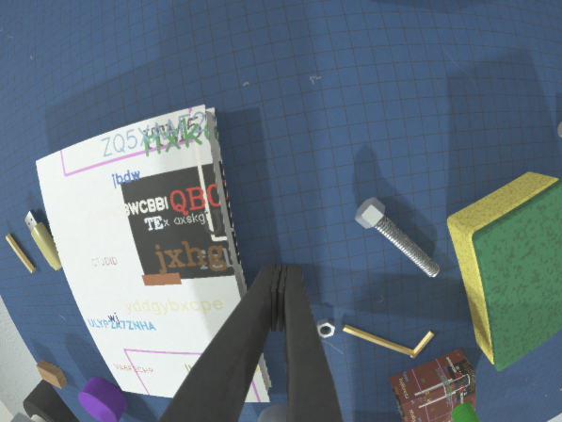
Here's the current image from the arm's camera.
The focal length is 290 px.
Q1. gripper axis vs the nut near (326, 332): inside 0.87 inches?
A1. no

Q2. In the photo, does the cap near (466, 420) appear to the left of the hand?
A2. no

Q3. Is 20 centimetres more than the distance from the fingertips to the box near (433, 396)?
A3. yes

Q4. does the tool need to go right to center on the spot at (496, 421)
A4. yes

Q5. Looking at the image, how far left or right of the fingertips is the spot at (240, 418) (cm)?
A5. Looks like 3.8 centimetres left.

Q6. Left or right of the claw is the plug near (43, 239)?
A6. Left, judging by the image.

